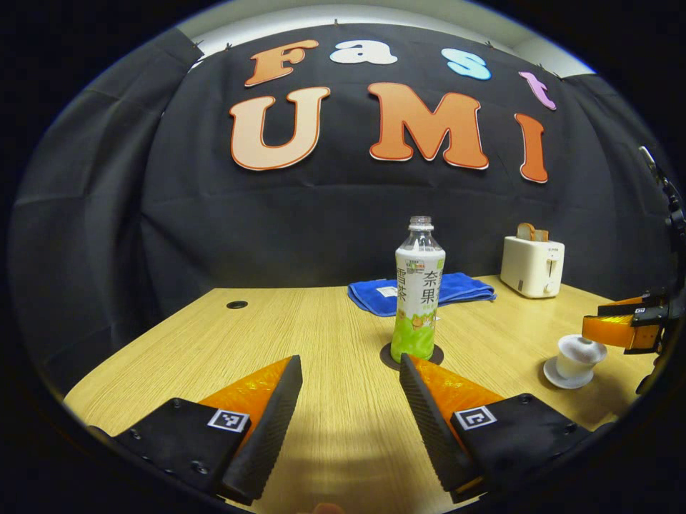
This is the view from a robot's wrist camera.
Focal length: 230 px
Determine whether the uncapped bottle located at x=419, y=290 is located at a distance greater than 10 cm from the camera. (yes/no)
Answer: yes
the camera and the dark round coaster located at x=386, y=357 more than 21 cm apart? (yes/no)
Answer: yes
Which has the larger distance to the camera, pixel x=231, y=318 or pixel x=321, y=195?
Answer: Pixel x=321, y=195 is more distant.
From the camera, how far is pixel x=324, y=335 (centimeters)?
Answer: Roughly 38 cm.
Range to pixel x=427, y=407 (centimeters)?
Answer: Approximately 8 cm.
